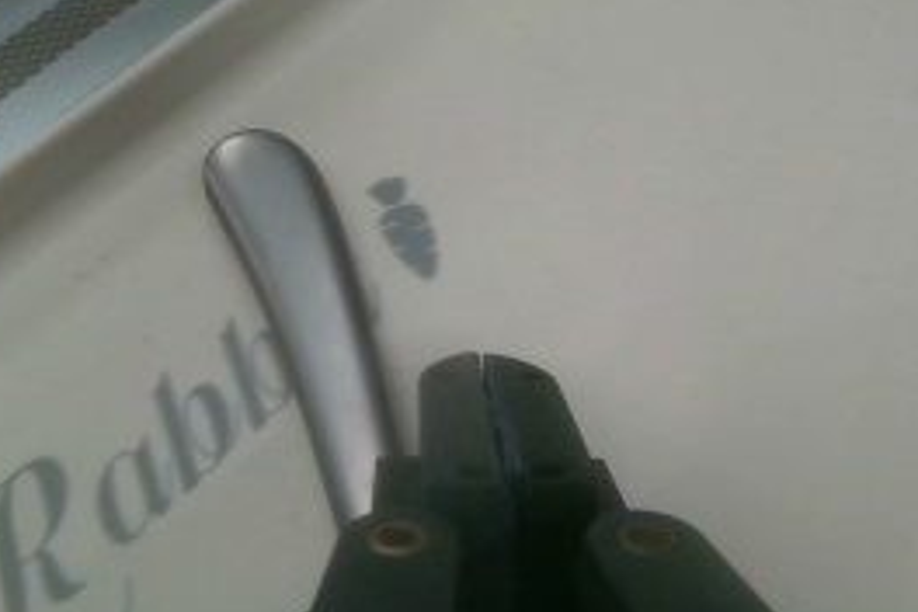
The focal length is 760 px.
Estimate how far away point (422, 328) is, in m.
0.12
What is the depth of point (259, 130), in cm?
13.2
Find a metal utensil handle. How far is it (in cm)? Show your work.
Location: (304, 286)
Edge pixels: (276, 333), (361, 300)
Apparent span = √((361 − 276)² + (333 − 300)²) = 91 px
Physical span ≈ 1.4 cm
Depth = focal length × physical span / apparent span = 760 × 1.4 / 91 = 11.7 cm
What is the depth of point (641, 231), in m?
0.13
